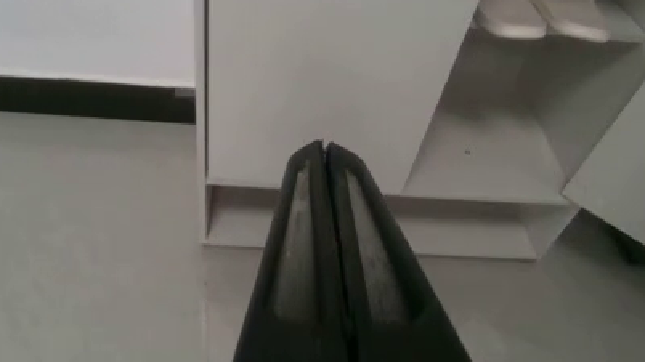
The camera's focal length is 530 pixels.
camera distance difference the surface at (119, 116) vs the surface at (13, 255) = 0.181 metres.
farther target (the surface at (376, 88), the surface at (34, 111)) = The surface at (34, 111).
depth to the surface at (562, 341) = 0.703 metres.
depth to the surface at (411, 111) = 0.541 metres.
